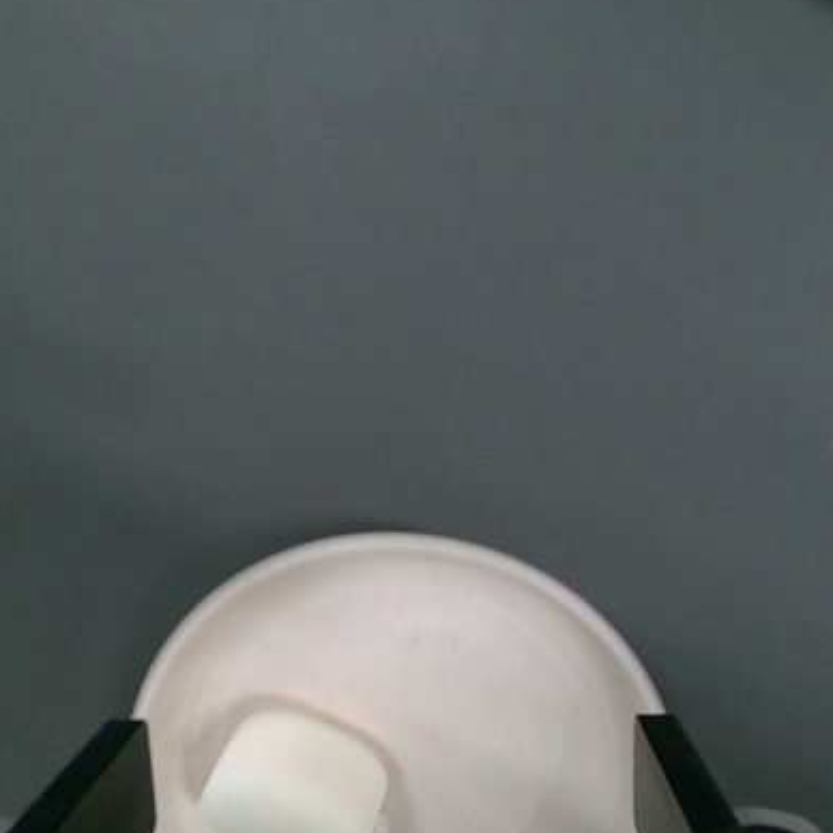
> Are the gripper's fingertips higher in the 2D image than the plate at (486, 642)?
No.
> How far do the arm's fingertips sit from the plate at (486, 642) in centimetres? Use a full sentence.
Measured at the fingertips, my distance to the plate at (486, 642) is 15.0 centimeters.
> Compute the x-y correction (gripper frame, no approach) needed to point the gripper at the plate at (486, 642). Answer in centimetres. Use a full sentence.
The alignment correction needed for the plate at (486, 642) in the gripper frame is 2.4 centimeters to the right and 2.0 centimeters down.
